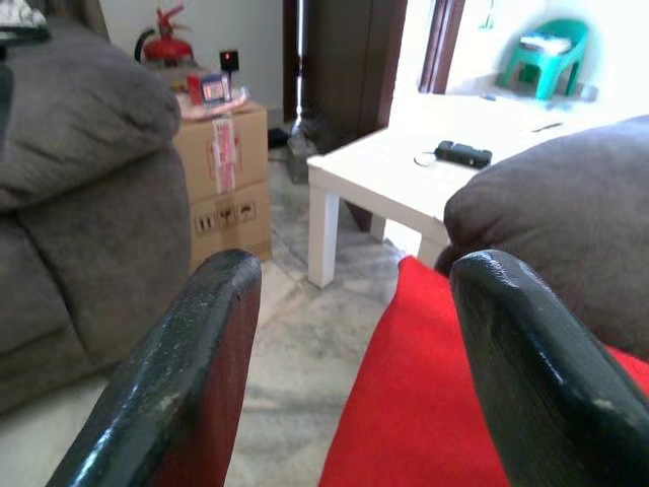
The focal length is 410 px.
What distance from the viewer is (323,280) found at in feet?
3.324

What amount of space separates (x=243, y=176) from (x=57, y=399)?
1.881 feet

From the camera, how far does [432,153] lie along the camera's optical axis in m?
0.905

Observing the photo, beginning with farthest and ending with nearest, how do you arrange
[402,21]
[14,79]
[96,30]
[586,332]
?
[96,30]
[402,21]
[14,79]
[586,332]

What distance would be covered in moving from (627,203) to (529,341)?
34.4 cm

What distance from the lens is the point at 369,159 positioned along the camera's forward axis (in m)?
0.874

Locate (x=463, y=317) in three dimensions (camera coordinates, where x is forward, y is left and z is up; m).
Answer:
(0.096, -0.032, -0.018)

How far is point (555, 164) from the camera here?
0.373 m

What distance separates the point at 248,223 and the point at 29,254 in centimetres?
50.6

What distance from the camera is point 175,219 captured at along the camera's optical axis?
0.661m

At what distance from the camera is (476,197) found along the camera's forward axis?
1.213 feet

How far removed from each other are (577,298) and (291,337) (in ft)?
2.238

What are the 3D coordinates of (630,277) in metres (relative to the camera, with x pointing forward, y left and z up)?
(0.297, -0.220, -0.026)

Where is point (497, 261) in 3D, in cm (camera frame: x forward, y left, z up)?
(8.9, -3.7, -0.4)

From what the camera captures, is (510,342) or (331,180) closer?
(510,342)

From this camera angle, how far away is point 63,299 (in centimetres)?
60.9

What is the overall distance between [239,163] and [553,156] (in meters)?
0.666

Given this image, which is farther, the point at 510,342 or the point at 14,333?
the point at 14,333

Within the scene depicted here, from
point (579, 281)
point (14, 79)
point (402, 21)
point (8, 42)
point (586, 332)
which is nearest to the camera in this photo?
point (586, 332)

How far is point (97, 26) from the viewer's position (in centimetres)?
112.2

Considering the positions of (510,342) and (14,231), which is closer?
(510,342)

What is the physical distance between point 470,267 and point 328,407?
759 millimetres

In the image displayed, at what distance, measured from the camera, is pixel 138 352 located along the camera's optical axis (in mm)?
61
